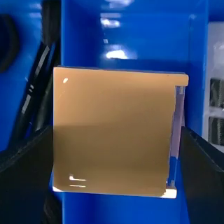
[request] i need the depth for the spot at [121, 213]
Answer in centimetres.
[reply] Seen from the camera, the spot at [121, 213] lies at a depth of 23.4 centimetres.
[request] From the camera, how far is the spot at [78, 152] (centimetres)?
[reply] The z-distance from the camera to the spot at [78, 152] is 14.5 centimetres.
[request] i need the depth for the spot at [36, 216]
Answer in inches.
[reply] Looking through the camera, the spot at [36, 216] is about 5.0 inches away.
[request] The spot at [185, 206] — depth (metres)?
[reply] The spot at [185, 206] appears at a camera distance of 0.212 metres.
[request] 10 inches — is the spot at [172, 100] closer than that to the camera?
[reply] Yes.
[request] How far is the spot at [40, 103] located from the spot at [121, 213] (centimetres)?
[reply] The 3D distance between the spot at [40, 103] and the spot at [121, 213] comes to 11.2 centimetres.
